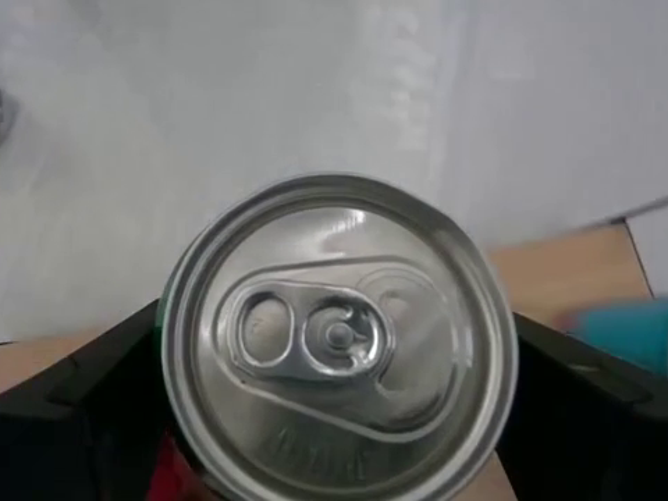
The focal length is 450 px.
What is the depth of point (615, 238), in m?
0.263
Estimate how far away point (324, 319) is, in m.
0.081
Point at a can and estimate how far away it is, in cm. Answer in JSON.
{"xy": [340, 348], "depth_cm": 7.8}
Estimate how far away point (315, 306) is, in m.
0.080
